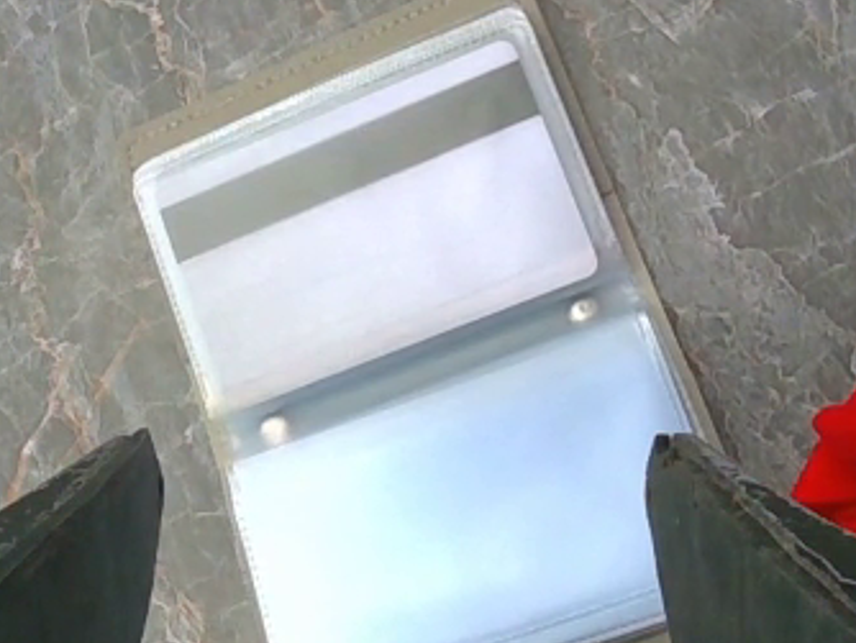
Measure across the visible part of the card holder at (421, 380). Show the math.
Actual size ≈ 9.9 cm
Edges: (225, 480), (679, 355)
Size in the image = √((679 − 225)² + (480 − 355)²) = 471 px
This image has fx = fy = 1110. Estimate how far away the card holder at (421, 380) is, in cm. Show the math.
Depth = focal length × actual size / size in the image = 1110 × 9.9 / 471 = 23.3 cm
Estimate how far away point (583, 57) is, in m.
0.249
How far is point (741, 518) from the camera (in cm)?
10.9
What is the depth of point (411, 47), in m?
0.247
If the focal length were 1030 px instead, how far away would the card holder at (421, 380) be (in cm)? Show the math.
Depth = focal length × actual size / size in the image = 1030 × 9.9 / 471 = 21.6 cm
